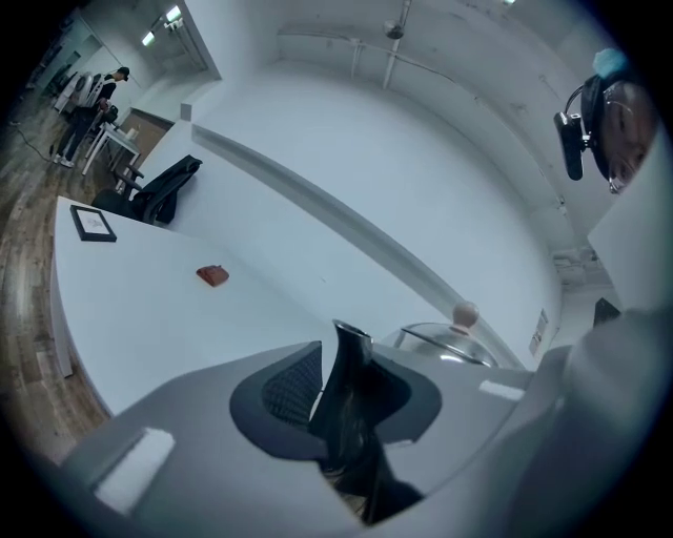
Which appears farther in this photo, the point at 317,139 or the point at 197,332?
the point at 317,139

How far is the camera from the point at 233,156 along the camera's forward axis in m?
1.16

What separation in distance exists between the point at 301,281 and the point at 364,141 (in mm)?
1169

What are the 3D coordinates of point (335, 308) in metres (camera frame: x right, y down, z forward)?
(0.004, 0.283, 1.071)

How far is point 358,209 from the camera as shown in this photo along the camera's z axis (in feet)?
3.20

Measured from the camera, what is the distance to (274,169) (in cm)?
111.6

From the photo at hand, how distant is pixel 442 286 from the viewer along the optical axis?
3.406ft

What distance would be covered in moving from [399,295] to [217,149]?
85.61 inches

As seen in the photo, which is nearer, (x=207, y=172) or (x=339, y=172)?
(x=339, y=172)

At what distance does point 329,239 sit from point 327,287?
340 mm

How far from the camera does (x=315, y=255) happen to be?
1.10 m

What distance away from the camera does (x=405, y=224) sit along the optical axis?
0.98 meters

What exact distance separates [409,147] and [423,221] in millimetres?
655

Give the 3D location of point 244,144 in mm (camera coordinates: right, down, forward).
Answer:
(-751, -1019, 1007)

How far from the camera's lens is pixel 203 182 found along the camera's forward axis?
113.8cm

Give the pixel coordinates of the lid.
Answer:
(443, 339)

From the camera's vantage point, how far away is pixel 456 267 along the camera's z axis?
97.0 centimetres

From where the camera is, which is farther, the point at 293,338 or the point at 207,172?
the point at 207,172
